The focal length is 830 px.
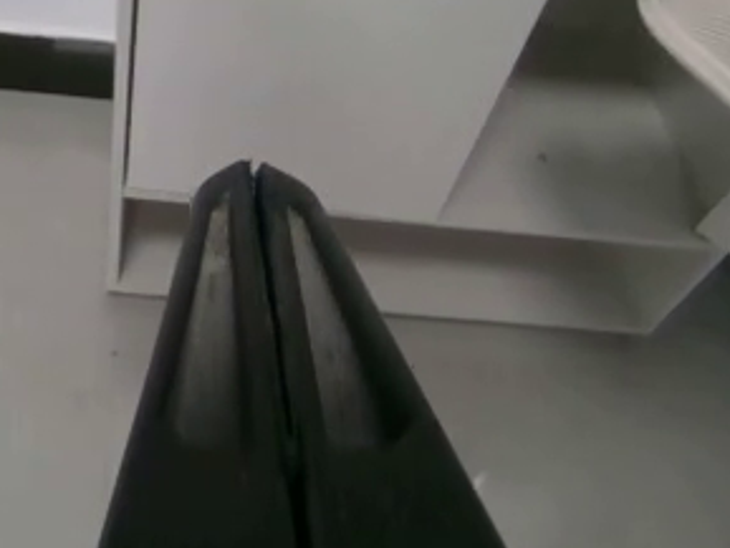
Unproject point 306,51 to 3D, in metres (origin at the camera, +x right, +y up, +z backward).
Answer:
(-0.032, 0.121, -0.447)

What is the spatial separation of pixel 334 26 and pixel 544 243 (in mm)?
342

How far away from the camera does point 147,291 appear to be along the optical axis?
60.5 cm

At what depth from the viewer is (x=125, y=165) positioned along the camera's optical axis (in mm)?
496

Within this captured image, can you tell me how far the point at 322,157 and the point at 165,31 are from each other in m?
0.13

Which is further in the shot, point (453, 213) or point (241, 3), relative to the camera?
point (453, 213)

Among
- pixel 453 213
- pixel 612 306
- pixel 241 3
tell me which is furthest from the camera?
pixel 612 306

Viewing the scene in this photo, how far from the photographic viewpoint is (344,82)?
46.8cm

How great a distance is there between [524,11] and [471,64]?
0.128 feet

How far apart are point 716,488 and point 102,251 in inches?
18.96

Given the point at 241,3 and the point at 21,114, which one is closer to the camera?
the point at 241,3

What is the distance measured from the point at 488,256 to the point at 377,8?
0.31 meters

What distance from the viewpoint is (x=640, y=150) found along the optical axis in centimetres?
65.8

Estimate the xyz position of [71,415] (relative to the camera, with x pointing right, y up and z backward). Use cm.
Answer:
(-19.9, -9.8, -53.9)

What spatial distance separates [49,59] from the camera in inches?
26.61

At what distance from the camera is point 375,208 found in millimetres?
556

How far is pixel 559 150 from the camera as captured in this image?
639 millimetres

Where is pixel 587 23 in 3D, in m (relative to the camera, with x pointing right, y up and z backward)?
(0.182, 0.211, -0.734)

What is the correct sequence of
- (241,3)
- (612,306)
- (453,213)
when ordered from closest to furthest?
(241,3) < (453,213) < (612,306)

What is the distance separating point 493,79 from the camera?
1.584 feet

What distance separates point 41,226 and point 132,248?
0.09 meters

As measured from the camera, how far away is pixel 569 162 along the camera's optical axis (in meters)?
0.64
